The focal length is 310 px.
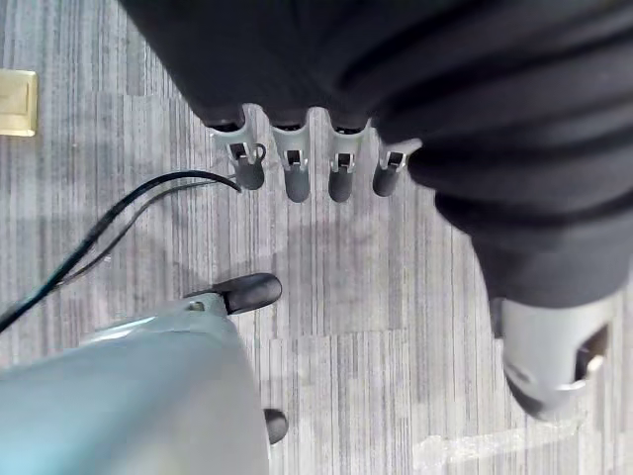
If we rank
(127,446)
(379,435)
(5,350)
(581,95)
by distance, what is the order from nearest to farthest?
(581,95)
(127,446)
(5,350)
(379,435)

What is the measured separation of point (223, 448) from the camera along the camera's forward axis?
0.513 feet

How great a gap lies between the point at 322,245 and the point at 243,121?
0.509 meters

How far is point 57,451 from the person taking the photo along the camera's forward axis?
97 mm

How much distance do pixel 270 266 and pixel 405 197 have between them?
31.8cm

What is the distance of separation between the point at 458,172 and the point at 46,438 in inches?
5.67

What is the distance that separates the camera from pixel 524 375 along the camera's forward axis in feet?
0.287

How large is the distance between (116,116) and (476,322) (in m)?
0.835

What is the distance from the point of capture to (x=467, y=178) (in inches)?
2.41

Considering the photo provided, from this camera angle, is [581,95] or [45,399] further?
[45,399]

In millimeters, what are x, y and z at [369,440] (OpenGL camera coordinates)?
(96, -397, -668)

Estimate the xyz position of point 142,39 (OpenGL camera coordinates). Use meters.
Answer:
(-0.326, 0.389, -0.556)

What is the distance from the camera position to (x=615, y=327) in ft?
2.650

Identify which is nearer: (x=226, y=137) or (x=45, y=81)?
(x=226, y=137)

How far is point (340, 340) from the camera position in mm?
646

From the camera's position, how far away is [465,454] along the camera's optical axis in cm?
72.1

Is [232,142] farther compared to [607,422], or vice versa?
[607,422]

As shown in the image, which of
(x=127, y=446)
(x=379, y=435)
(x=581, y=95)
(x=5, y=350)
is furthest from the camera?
(x=379, y=435)

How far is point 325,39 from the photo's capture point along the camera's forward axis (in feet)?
0.198

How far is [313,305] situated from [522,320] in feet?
1.865

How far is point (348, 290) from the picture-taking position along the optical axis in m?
0.644

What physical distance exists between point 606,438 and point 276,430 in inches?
35.01

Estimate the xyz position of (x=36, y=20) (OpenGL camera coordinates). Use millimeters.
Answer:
(-503, 411, -526)
